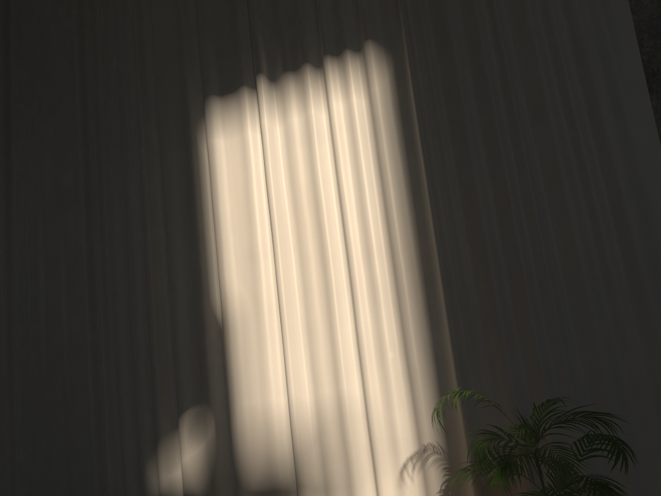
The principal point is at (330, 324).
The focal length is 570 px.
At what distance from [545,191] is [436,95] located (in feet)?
3.91

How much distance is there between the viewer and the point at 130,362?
5.45 metres

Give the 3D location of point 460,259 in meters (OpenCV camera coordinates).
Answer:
(0.99, -0.49, 4.33)

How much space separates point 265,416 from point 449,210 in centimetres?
225

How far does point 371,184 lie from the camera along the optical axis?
4.69 metres

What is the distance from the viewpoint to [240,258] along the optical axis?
16.7 ft

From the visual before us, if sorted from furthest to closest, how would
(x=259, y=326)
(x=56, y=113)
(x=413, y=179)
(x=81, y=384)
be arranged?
(x=56, y=113) → (x=81, y=384) → (x=259, y=326) → (x=413, y=179)

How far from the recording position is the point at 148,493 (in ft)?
16.9

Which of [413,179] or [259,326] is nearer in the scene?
[413,179]

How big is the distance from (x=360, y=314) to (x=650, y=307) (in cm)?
205

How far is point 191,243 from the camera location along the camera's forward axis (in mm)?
5299

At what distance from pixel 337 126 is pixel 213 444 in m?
2.93

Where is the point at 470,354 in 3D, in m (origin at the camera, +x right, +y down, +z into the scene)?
(1.05, 0.22, 4.25)

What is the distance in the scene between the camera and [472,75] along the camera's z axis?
14.7ft

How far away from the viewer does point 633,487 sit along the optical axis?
3747 mm

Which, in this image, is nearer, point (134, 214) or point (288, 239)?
point (288, 239)

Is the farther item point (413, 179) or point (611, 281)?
point (413, 179)

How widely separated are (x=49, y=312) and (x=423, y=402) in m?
4.00

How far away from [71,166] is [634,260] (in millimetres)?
5378

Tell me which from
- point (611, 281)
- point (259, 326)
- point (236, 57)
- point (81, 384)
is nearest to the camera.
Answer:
point (611, 281)

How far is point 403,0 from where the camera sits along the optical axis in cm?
467

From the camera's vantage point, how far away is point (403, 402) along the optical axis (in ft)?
14.4

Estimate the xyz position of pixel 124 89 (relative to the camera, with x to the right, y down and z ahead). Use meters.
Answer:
(-2.10, -2.39, 5.77)
